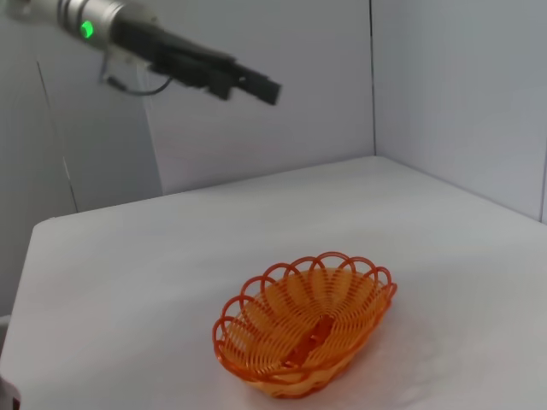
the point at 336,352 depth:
40.5 centimeters
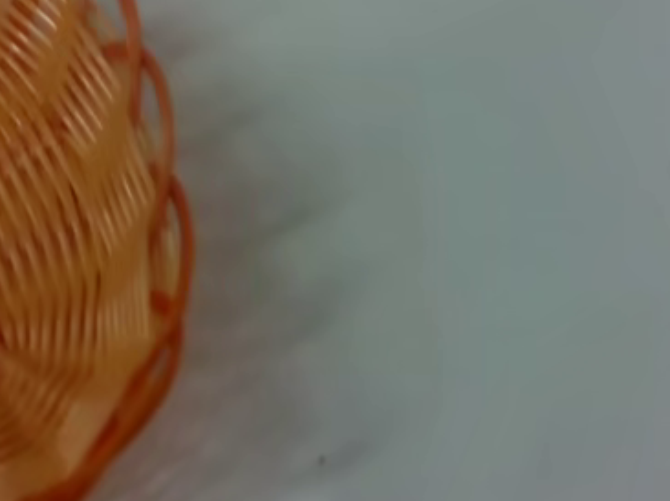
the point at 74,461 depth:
23.1 centimeters
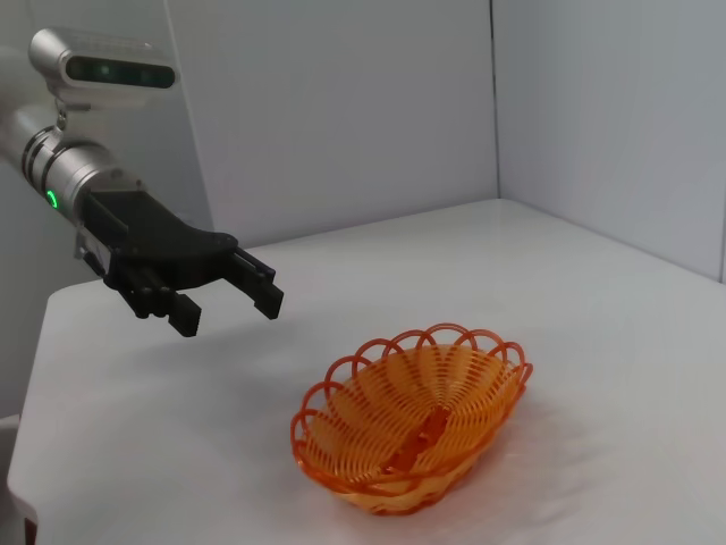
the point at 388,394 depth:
46.0 centimeters
